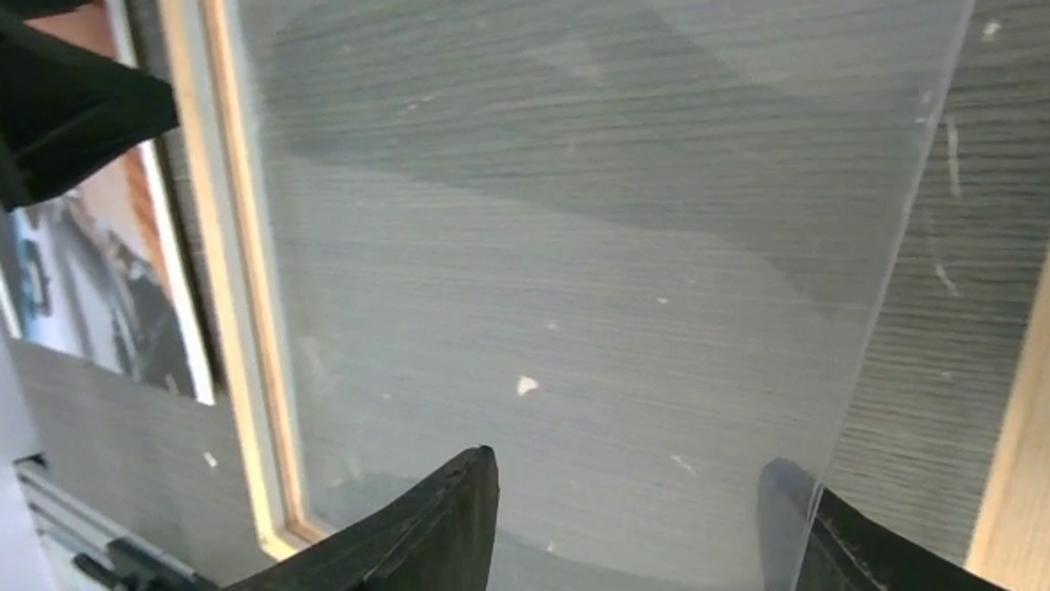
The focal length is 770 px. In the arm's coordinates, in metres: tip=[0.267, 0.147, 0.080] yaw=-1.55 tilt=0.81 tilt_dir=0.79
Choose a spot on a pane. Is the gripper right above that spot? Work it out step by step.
Pane: at (595, 139)
Spot straight below the gripper: (782, 381)
Offset right in the picture ≈ -0.060 m
Offset up in the picture ≈ 0.060 m
Picture right, in the arm's axes = (cos(yaw), sin(yaw)) = (cos(-1.55), sin(-1.55)) = (0.021, -1.000)
Picture up, in the arm's axes = (-sin(yaw), cos(yaw)) = (1.000, 0.021)
Move = offset right · picture right + offset up · picture up = -0.060 · (0.021, -1.000) + 0.060 · (1.000, 0.021) = (0.059, 0.061) m
New position = tip + move = (0.267, 0.147) + (0.059, 0.061) = (0.326, 0.208) m
Length of the move = √(0.059² + 0.061²) = 0.085 m
Lined up (within 0.02 m)? 0.085 ≥ 0.02, so no
